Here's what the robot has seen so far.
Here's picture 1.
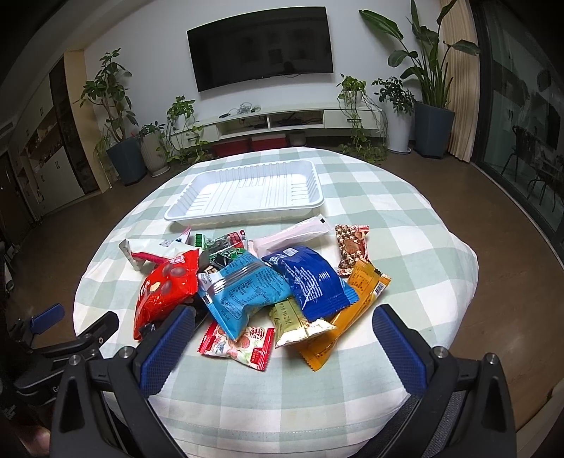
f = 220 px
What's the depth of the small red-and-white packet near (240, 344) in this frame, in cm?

18.2 centimetres

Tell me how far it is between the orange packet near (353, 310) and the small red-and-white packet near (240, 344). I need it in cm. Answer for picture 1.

10.7 centimetres

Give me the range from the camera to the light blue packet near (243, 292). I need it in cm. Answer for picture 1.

19.9 centimetres

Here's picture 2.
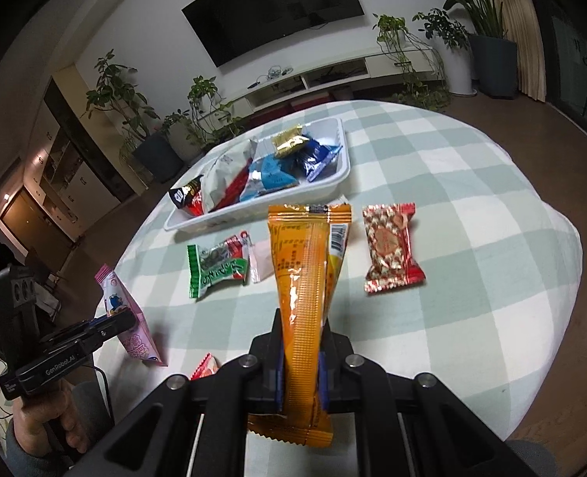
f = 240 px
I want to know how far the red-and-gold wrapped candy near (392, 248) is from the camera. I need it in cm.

16.6 centimetres

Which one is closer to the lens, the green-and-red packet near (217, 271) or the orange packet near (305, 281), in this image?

the orange packet

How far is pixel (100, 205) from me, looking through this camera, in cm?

285.4 centimetres

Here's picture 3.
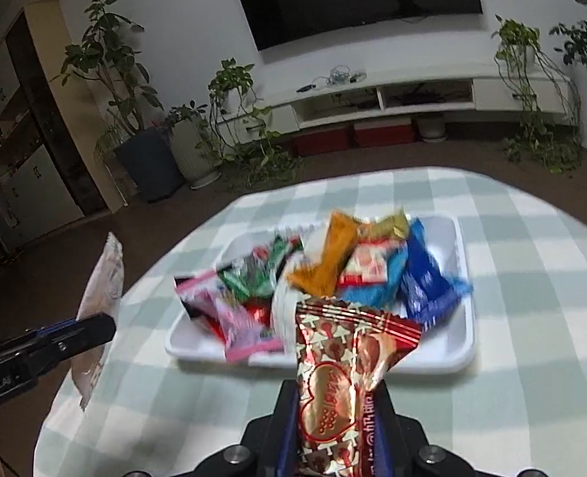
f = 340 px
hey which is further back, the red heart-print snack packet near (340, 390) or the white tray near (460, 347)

the white tray

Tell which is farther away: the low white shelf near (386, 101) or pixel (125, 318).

the low white shelf near (386, 101)

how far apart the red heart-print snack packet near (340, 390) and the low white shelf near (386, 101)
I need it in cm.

194.3 centimetres

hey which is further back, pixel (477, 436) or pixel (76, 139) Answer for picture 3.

pixel (76, 139)

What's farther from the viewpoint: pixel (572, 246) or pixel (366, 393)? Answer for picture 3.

pixel (572, 246)

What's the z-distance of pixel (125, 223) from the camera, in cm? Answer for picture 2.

221.7 centimetres

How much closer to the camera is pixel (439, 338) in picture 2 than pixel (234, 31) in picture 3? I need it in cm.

179.7 centimetres

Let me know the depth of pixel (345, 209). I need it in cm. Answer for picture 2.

9.7 centimetres

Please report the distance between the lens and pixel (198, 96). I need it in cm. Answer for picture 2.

170.8 centimetres

